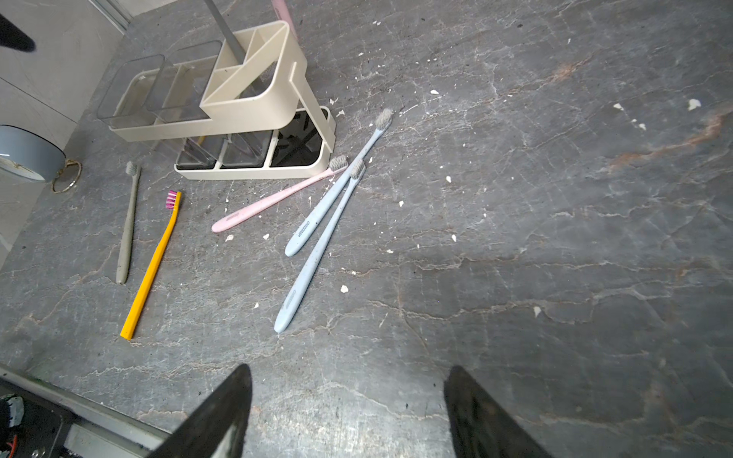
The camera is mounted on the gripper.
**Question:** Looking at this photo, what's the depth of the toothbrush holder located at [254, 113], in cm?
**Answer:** 21.2 cm.

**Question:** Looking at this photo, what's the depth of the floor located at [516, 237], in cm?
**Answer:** 21.9 cm.

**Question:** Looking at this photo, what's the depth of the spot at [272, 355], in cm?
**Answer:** 24.8 cm.

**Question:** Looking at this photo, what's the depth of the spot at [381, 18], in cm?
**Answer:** 35.5 cm.

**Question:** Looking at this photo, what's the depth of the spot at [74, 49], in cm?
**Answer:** 58.5 cm.

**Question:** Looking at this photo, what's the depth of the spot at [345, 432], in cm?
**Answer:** 20.9 cm.

